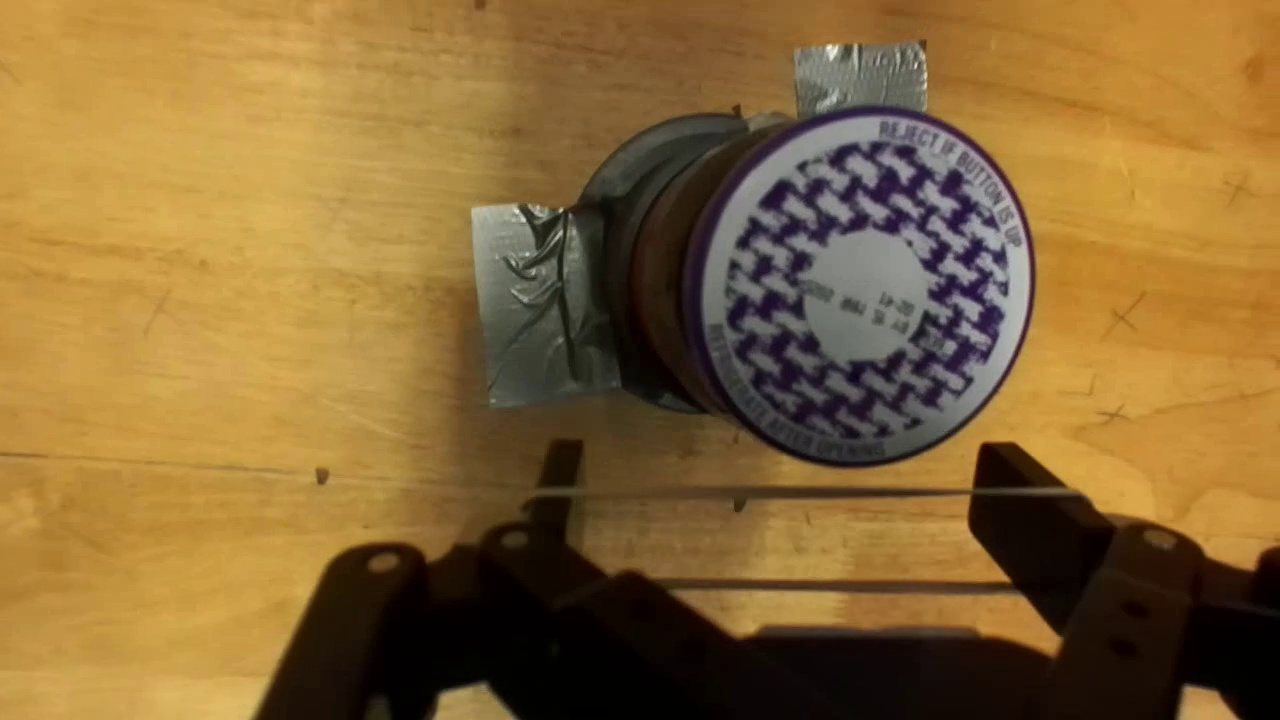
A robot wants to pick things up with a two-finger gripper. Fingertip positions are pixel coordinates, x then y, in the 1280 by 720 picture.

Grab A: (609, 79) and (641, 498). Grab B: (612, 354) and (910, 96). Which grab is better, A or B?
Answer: B

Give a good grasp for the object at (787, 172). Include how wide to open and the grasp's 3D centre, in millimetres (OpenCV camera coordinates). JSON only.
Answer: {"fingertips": [[774, 477], [844, 78]], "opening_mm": 89, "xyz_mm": [36, -17, 162]}

